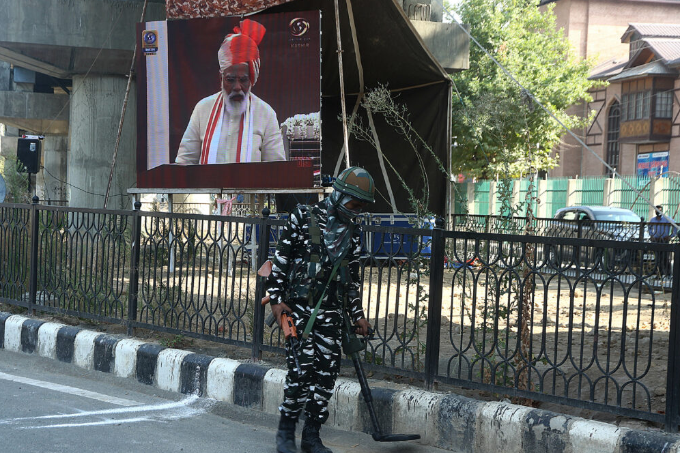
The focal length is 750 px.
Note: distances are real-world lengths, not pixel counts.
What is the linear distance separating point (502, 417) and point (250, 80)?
24.2 feet

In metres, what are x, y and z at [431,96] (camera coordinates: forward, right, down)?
(13.06, 1.58, -2.26)

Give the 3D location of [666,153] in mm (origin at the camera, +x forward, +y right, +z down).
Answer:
(38951, 16924, -3775)

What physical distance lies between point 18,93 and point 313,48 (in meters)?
14.6

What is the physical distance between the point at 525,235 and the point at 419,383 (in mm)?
1470

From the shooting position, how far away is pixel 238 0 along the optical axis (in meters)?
10.8

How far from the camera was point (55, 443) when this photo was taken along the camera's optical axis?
4385mm

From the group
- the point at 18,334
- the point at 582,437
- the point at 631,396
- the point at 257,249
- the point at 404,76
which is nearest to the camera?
the point at 582,437

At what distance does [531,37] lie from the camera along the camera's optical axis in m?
30.9

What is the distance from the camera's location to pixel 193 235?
6.10m

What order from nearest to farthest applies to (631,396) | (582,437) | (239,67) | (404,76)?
(582,437) < (631,396) < (239,67) < (404,76)

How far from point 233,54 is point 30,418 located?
6868mm

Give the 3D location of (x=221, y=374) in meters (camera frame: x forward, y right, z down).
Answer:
(5.65, -0.89, 1.12)

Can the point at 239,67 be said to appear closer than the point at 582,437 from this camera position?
No

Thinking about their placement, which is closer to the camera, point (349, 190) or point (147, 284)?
point (349, 190)

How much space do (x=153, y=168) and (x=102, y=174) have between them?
15.0 feet

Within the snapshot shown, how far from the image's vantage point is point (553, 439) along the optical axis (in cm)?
416

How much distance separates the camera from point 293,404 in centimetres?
444

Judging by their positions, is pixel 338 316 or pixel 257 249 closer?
pixel 338 316

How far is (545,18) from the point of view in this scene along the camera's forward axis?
1238 inches

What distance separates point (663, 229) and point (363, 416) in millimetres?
10218

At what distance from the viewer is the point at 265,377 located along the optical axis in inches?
212

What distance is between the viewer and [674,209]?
25508mm
